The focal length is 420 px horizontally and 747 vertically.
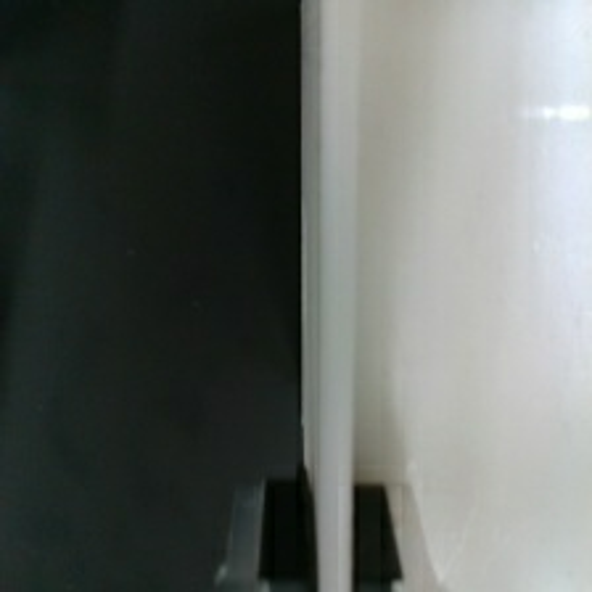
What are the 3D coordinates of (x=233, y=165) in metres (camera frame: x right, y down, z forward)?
(-0.027, -0.029, 0.171)

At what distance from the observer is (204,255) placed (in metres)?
0.178

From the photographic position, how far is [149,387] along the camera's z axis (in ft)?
0.619

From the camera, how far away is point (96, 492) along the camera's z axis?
19.8 centimetres

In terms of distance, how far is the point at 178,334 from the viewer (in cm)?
18.4

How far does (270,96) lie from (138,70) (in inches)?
2.04

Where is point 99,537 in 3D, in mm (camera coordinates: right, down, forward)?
(-97, 67, 203)

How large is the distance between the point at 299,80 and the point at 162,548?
0.462 ft

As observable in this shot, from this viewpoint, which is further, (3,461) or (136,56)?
(3,461)

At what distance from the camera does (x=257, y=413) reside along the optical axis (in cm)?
19.1

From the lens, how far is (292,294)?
0.181 meters

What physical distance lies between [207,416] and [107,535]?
62mm

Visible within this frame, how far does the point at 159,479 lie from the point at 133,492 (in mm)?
13

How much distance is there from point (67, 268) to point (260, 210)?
0.274 ft

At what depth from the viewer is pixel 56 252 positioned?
0.177 m

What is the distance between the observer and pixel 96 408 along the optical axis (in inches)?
7.49

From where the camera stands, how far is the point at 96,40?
0.162m

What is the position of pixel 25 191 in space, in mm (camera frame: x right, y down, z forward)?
(-113, -23, 172)

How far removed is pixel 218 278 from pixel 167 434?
0.050 metres
